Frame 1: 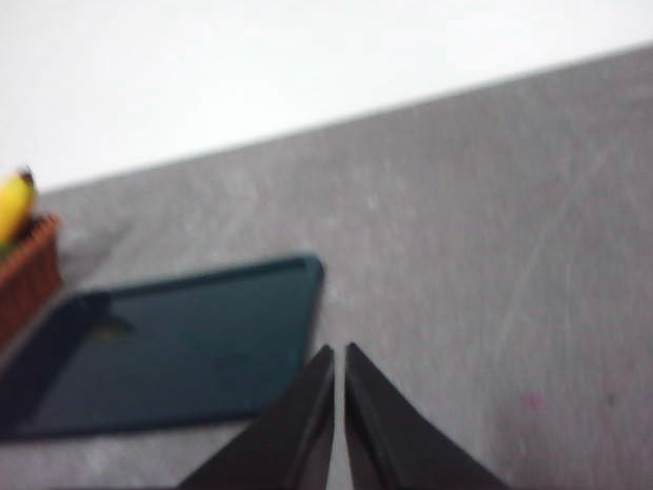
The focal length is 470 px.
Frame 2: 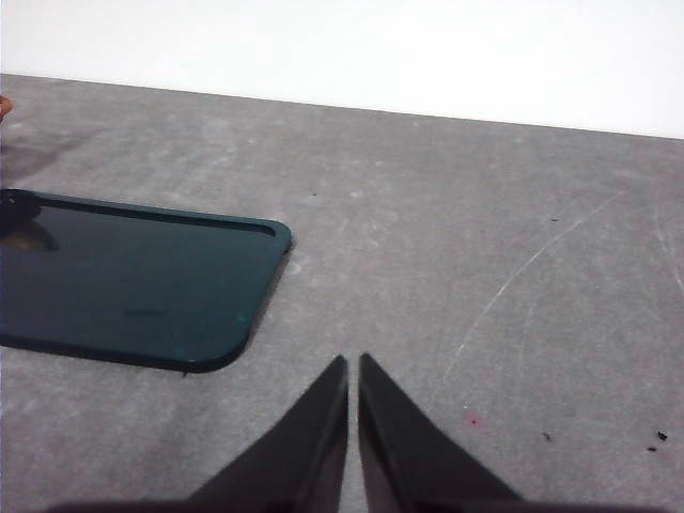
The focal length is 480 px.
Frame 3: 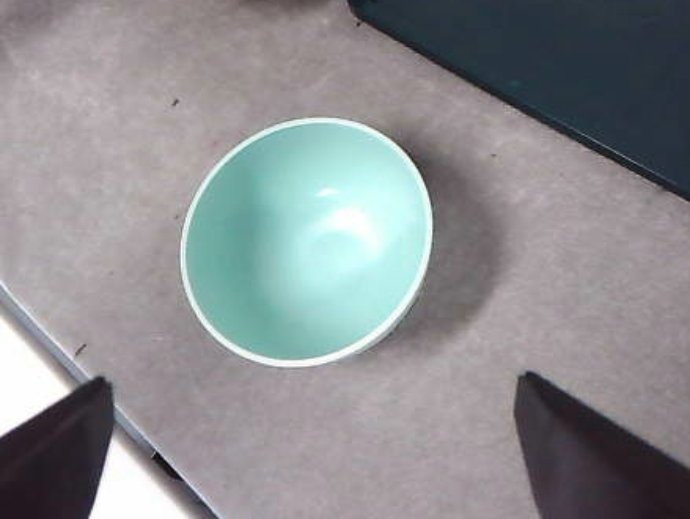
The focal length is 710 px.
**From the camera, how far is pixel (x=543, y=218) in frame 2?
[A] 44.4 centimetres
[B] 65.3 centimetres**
A

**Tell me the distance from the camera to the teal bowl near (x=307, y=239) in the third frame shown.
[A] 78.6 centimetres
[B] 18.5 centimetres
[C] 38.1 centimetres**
C

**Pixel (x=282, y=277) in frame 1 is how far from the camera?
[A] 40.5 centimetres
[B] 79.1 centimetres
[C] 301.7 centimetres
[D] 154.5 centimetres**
A

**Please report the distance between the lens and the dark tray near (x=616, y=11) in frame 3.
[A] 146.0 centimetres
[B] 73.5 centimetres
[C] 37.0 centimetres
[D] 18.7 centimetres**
C

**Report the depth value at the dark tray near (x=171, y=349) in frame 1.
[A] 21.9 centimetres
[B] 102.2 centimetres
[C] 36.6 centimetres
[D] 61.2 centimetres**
C

